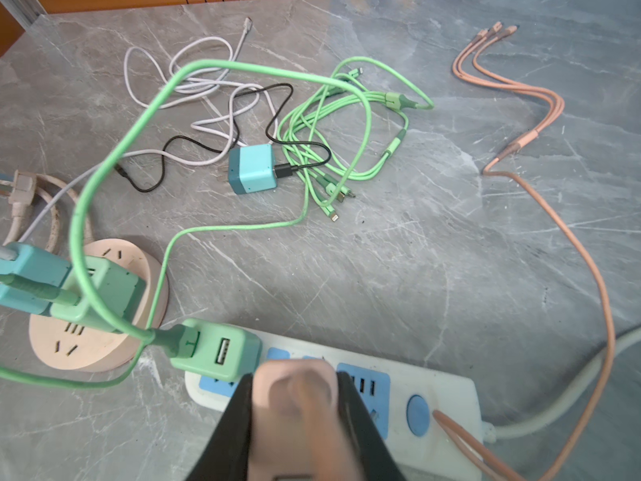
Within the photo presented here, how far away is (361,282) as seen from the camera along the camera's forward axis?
236mm

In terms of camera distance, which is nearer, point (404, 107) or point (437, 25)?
point (404, 107)

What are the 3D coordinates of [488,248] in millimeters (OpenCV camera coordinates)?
(143, 6, 246)

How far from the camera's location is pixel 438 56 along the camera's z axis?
35.8 cm

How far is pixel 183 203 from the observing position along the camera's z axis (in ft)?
0.900

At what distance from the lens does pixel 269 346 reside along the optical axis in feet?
0.619

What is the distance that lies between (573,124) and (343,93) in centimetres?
24.3

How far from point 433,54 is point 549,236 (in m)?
0.254

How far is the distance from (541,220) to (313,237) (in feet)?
0.659

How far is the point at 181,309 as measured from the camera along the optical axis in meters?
0.229

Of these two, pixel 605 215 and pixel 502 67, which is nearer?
pixel 605 215

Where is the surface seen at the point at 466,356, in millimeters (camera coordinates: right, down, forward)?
(106, 80, 212)

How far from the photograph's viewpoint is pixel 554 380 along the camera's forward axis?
0.674ft

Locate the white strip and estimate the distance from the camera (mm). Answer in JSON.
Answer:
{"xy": [441, 399], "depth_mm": 175}

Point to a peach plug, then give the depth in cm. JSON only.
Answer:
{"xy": [297, 416], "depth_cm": 7.6}

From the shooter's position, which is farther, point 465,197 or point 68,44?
point 68,44

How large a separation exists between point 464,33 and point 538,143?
191mm

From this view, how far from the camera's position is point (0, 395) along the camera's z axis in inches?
7.98

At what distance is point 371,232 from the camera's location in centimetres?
25.5
